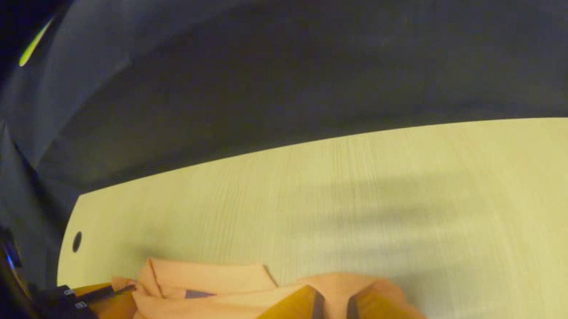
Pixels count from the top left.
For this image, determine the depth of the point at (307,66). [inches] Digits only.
9.1
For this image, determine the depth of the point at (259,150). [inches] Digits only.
13.2
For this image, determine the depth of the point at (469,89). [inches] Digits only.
8.5
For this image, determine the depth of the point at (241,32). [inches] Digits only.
8.0
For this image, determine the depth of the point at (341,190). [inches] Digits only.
9.7
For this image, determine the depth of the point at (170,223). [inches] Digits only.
11.5
